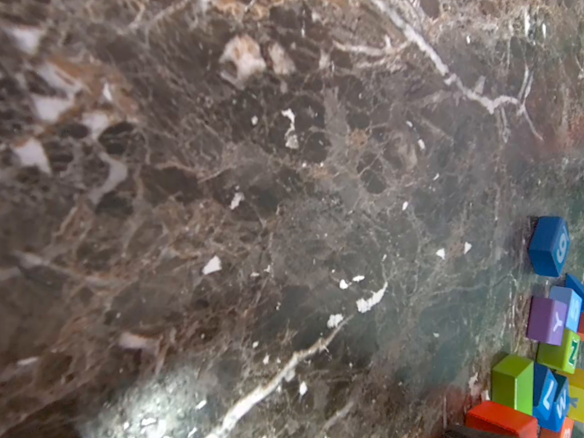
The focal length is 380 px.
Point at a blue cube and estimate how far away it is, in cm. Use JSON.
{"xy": [564, 294], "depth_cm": 30.0}
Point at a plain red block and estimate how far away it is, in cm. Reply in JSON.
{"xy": [495, 418], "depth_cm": 22.1}
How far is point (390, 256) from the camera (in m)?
0.171
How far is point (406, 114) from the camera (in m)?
0.170
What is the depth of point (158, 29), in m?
0.100
